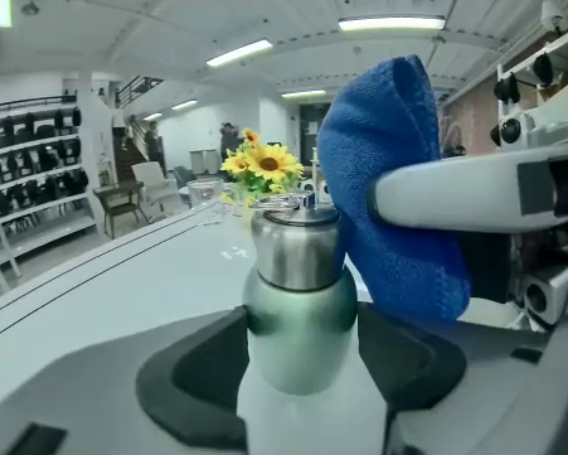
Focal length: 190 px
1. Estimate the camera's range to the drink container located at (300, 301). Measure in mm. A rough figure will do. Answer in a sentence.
It's roughly 82 mm from the lens.
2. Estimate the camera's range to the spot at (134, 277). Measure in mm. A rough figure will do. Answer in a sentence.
It's roughly 251 mm from the lens.
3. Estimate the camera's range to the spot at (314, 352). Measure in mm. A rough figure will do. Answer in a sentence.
It's roughly 88 mm from the lens.
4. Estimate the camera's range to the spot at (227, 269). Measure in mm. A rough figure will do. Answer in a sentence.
It's roughly 280 mm from the lens.
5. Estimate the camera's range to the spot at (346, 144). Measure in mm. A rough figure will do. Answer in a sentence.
It's roughly 79 mm from the lens.
